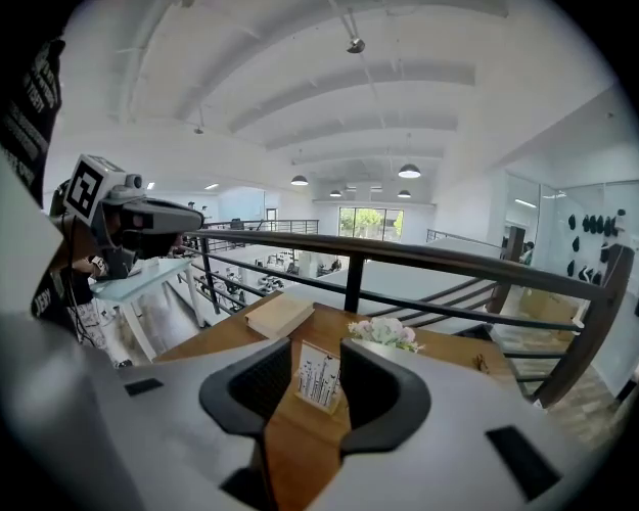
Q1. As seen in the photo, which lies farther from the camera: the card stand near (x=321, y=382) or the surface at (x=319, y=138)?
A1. the surface at (x=319, y=138)

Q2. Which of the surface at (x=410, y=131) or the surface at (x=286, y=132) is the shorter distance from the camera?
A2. the surface at (x=410, y=131)

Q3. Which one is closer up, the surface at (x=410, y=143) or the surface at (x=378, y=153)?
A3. the surface at (x=410, y=143)

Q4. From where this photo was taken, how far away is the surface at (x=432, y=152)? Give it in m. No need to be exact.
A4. 3.7 metres

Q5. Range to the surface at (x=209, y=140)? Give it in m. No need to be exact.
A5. 3.3 metres

